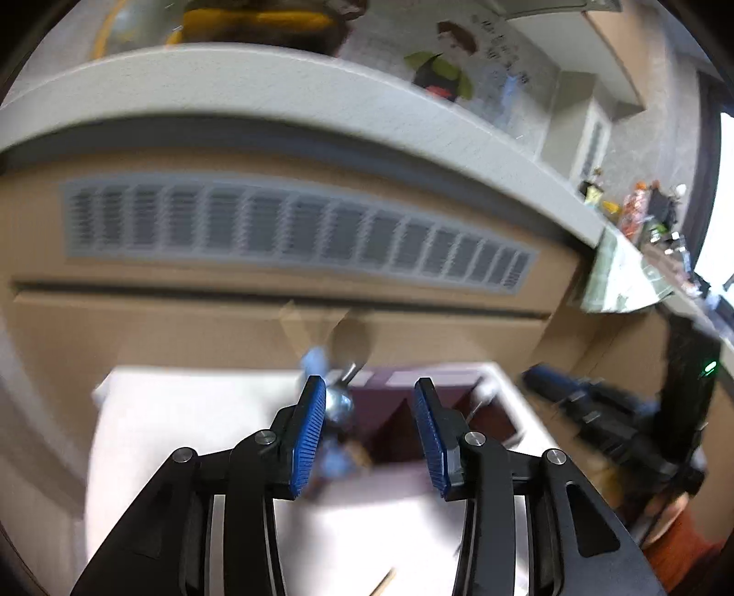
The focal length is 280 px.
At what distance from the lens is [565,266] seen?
0.404 metres

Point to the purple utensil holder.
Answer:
(441, 381)

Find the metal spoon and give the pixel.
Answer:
[338, 404]

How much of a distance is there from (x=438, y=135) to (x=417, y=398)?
8.16 inches

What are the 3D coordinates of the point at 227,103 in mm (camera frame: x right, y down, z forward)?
(-97, -141, 138)

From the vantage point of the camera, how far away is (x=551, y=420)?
78.8 cm

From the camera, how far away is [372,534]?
195mm

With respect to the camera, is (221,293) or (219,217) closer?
(219,217)

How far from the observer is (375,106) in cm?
17.2

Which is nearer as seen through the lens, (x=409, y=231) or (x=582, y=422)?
(x=582, y=422)

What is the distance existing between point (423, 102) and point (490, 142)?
81 millimetres

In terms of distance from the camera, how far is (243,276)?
9.55 inches

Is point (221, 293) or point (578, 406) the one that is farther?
point (221, 293)

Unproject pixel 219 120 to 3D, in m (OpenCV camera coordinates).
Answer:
(-0.115, -0.146, 0.160)

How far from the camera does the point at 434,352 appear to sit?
40.2cm

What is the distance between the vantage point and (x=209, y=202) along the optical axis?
194 millimetres

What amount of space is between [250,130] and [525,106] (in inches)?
43.14

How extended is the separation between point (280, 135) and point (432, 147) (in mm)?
125

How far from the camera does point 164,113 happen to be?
0.126 meters
